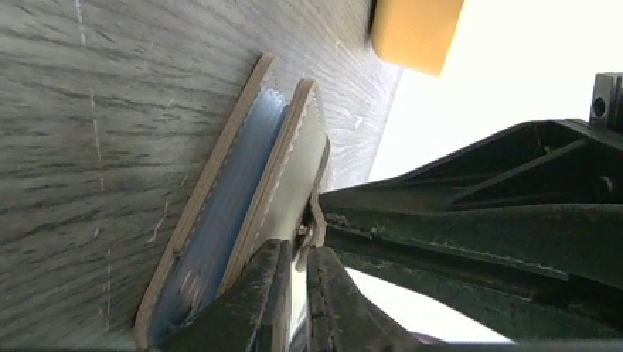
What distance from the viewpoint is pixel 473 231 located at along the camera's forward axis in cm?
15.4

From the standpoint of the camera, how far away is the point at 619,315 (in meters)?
0.143

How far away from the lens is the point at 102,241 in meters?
0.102

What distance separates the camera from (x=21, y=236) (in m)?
0.079

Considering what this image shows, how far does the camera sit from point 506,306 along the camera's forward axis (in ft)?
0.503

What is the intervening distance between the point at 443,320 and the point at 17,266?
701mm

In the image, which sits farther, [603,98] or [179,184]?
[603,98]

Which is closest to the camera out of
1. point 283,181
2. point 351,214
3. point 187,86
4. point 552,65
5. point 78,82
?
point 78,82

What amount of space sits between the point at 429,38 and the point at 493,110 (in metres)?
0.429

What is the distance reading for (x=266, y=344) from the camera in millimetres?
91

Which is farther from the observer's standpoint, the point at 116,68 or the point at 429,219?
the point at 429,219

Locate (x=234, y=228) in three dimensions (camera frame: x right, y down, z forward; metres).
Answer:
(-0.018, 0.012, 0.141)

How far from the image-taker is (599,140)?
0.164 meters

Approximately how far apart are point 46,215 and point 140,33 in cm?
3.1

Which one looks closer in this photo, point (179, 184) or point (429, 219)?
point (179, 184)

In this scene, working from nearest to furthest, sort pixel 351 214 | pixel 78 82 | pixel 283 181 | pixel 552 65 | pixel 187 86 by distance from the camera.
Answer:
pixel 78 82 < pixel 187 86 < pixel 283 181 < pixel 351 214 < pixel 552 65

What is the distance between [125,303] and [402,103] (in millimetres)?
621

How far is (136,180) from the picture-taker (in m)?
0.108

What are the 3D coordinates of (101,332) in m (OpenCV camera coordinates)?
(-0.040, 0.030, 0.114)

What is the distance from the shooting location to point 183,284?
0.432 ft

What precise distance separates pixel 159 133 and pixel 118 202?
0.015 metres

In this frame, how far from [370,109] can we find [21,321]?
0.397 metres

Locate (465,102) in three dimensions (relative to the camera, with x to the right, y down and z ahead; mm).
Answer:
(175, -84, 704)
